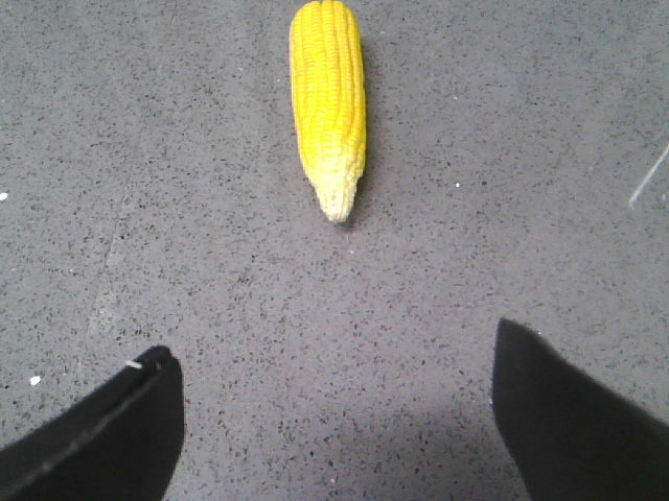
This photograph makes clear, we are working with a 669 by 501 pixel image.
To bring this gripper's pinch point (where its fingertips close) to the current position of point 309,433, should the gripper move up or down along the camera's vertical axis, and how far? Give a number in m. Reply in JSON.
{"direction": "down", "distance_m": 0.066}

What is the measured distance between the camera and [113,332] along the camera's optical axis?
0.288m

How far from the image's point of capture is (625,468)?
0.069 meters

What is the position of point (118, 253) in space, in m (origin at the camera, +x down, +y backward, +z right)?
(0.009, -0.315, -0.129)

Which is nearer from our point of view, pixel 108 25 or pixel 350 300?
pixel 350 300

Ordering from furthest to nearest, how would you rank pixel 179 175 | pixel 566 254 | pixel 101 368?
pixel 179 175 → pixel 566 254 → pixel 101 368

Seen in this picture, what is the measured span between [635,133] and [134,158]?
1.143 ft

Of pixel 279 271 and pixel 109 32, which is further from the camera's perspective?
pixel 109 32

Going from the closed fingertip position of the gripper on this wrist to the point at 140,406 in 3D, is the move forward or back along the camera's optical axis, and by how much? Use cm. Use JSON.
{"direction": "back", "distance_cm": 2.3}

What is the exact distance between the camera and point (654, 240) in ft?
1.042

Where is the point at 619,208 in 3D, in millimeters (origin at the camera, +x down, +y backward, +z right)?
(-19, -330, 183)

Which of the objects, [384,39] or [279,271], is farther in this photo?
[384,39]

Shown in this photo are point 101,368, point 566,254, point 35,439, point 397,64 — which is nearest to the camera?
point 35,439

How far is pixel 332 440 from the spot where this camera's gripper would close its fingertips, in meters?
0.157

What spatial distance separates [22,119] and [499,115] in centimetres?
34.4

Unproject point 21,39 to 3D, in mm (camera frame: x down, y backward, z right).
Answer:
(-162, -421, -252)

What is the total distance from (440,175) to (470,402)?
0.149 m

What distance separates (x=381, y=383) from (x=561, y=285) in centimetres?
12.2

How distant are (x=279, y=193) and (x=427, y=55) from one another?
0.174 meters

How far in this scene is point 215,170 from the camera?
34.9 centimetres

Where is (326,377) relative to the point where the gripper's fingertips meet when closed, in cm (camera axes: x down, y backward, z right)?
(4.2, -15.8, -0.5)

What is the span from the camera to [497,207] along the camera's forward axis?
13.06 inches

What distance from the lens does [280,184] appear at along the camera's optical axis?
13.50 inches

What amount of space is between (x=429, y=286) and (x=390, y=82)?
0.568 feet

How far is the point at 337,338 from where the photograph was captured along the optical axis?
11.24 inches

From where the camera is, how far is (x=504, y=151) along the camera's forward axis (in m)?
0.356

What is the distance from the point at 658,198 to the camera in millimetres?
334
